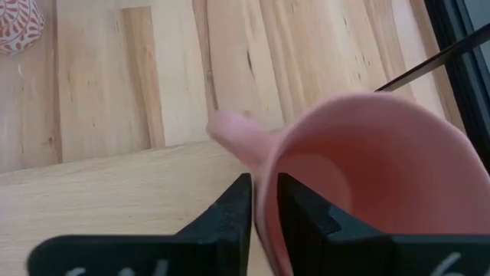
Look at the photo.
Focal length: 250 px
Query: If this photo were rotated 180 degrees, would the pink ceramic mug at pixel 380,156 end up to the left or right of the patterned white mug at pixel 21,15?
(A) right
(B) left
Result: B
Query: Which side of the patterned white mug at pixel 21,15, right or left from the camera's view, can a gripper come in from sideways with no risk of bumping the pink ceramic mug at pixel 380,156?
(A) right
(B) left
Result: B
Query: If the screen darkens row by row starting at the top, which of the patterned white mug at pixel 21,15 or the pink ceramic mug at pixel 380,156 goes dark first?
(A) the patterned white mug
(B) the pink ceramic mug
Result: A
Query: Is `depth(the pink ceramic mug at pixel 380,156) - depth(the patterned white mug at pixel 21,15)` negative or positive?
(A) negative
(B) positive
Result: A
